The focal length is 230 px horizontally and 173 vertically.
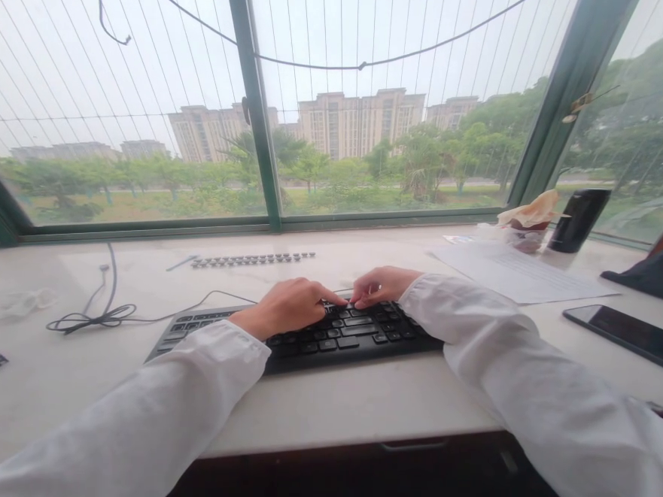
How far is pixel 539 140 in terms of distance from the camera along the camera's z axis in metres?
0.807

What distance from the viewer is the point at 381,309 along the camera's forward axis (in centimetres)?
36.2

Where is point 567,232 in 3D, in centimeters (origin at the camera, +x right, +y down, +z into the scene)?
(60.7, -5.6, 61.8)

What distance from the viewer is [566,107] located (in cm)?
73.8

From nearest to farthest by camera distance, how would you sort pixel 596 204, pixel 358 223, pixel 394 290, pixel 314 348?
pixel 314 348 → pixel 394 290 → pixel 596 204 → pixel 358 223

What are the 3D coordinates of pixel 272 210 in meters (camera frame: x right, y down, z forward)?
(-0.203, -0.172, 0.801)

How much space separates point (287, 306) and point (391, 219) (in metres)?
0.755

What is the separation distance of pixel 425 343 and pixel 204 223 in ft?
5.812

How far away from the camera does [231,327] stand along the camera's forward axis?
0.805 ft

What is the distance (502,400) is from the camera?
8.27 inches

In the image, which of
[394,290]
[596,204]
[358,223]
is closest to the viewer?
[394,290]

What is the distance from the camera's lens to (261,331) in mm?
258

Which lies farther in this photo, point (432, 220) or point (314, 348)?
point (432, 220)

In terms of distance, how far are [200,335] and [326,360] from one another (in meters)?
0.147

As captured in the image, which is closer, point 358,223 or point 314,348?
point 314,348

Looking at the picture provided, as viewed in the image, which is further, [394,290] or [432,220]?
[432,220]

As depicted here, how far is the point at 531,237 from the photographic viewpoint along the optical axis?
61.6cm

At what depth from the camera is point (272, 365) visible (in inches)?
10.46

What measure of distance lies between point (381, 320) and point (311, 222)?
627 millimetres

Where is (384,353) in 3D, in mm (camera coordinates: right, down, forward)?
(66, 171, 286)

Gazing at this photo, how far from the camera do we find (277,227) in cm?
85.0

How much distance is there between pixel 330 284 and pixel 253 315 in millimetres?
235

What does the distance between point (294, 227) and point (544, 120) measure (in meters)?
0.931
